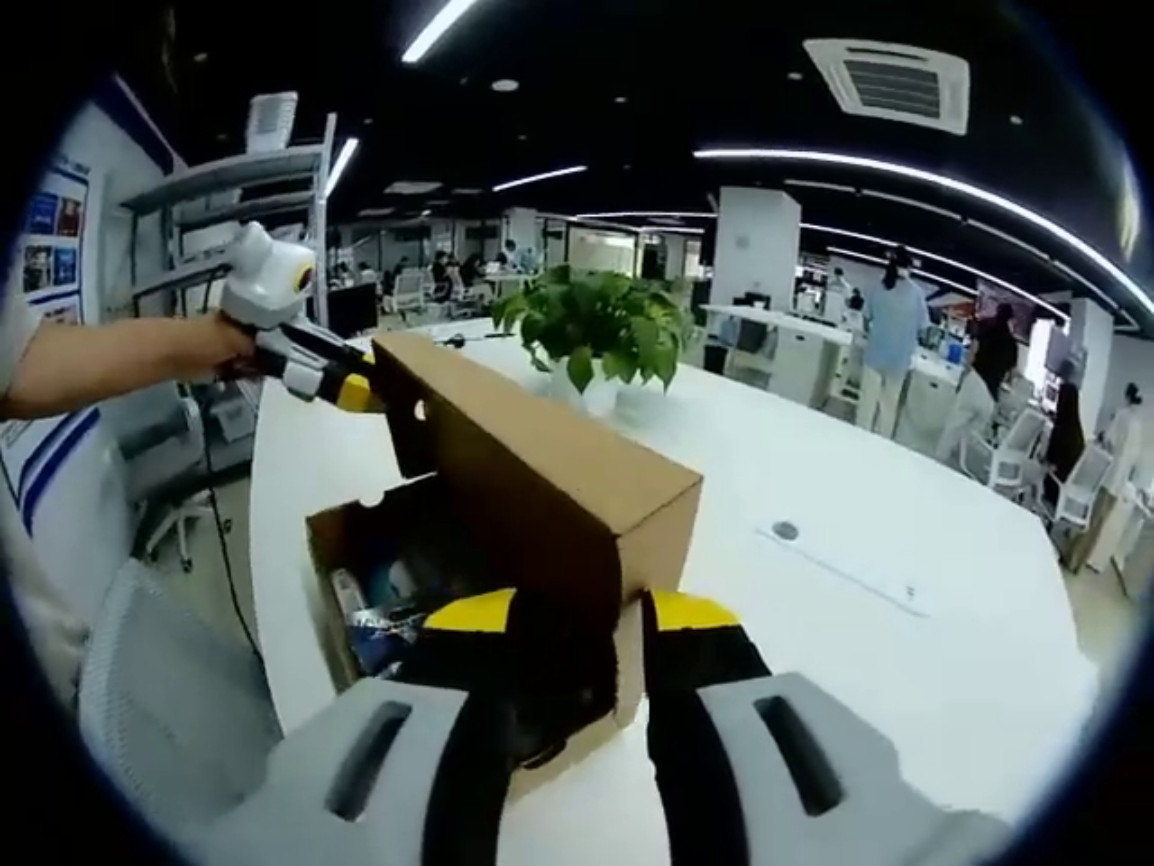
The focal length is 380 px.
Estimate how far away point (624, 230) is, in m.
5.88
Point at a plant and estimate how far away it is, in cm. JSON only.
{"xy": [619, 320], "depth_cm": 64.0}
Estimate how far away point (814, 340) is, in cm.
253.9
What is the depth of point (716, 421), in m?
0.78
